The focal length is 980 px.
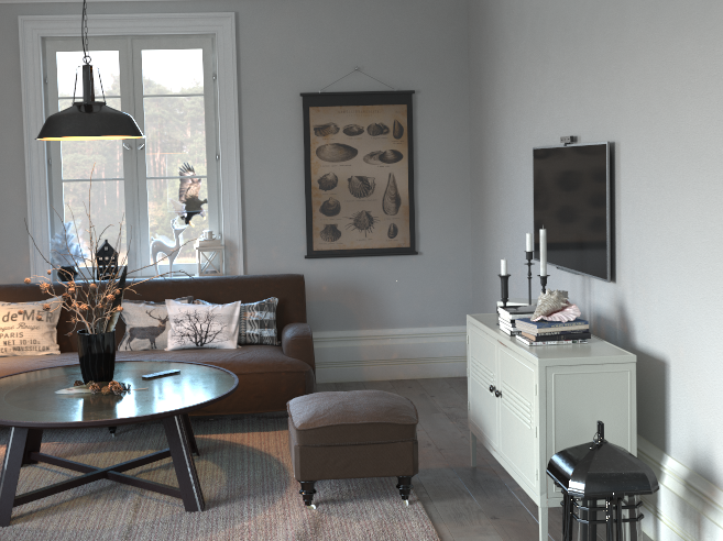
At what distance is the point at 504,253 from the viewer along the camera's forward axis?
604 cm

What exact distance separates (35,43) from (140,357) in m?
2.36

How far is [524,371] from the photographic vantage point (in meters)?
3.89

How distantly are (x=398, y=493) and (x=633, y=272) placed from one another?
144 cm

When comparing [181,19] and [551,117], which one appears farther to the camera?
[181,19]

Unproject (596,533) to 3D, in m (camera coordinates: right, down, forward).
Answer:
(0.79, 0.88, 3.34)

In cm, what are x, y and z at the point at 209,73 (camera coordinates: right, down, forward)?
(-104, -135, 658)

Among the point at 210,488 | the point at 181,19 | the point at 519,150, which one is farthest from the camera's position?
the point at 181,19

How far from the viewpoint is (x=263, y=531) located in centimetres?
404

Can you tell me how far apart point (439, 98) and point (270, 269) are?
1.67 metres

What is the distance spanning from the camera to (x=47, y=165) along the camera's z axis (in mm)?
6515

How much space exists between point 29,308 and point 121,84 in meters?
1.70

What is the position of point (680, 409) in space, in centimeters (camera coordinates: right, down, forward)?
(119, 52, 372)

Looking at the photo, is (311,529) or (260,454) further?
(260,454)

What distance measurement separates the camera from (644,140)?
393 cm

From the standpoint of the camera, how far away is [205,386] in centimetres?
457

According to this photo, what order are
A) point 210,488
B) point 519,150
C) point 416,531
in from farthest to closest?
1. point 519,150
2. point 210,488
3. point 416,531

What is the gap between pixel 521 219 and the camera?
566 cm

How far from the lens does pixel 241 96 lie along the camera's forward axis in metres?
6.59

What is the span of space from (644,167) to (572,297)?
1.06 meters

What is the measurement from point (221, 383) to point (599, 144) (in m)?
2.05

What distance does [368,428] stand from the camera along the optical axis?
4.23m

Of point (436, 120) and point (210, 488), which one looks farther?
point (436, 120)
